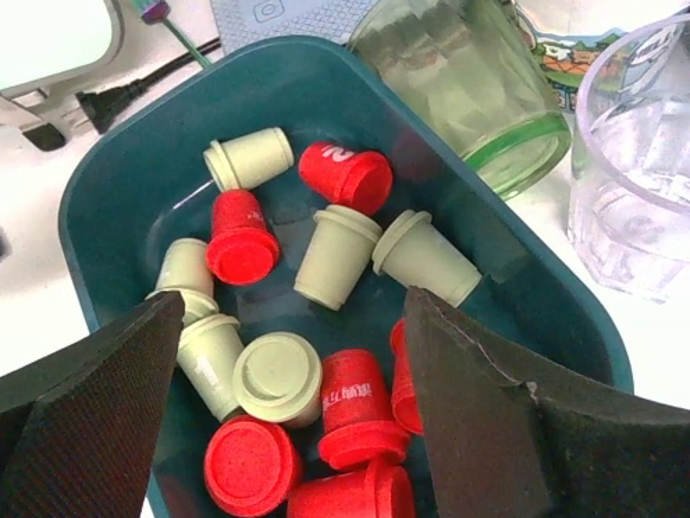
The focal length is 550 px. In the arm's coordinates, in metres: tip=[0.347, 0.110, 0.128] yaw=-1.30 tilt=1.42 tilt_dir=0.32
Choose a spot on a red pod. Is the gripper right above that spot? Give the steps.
Red pod: at (244, 251)
Going straight down, the gripper lands at: (352, 395)
Gap right in the image ≈ -0.049 m
Gap up in the image ≈ 0.074 m
Image right, in the arm's axes = (cos(yaw), sin(yaw)) = (cos(-1.30), sin(-1.30)) = (0.267, -0.964)
Image up, in the arm's axes = (-sin(yaw), cos(yaw)) = (0.964, 0.267)
Move = gap right · image right + gap up · image up = -0.049 · (0.267, -0.964) + 0.074 · (0.964, 0.267) = (0.058, 0.067) m
Target = tip + move = (0.347, 0.110) + (0.058, 0.067) = (0.405, 0.177) m
Length of the move = √(0.058² + 0.067²) = 0.089 m
Lined up (within 0.02 m)? 0.089 ≥ 0.02, so no
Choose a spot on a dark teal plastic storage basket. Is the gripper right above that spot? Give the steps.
Dark teal plastic storage basket: at (142, 191)
Going straight down, the gripper lands at: (352, 395)
Gap right in the image ≈ -0.111 m
Gap up in the image ≈ 0.121 m
Image right, in the arm's axes = (cos(yaw), sin(yaw)) = (cos(-1.30), sin(-1.30)) = (0.267, -0.964)
Image up, in the arm's axes = (-sin(yaw), cos(yaw)) = (0.964, 0.267)
Move = gap right · image right + gap up · image up = -0.111 · (0.267, -0.964) + 0.121 · (0.964, 0.267) = (0.087, 0.139) m
Target = tip + move = (0.347, 0.110) + (0.087, 0.139) = (0.434, 0.249) m
Length of the move = √(0.087² + 0.139²) = 0.164 m
Lined up (within 0.02 m)? 0.164 ≥ 0.02, so no
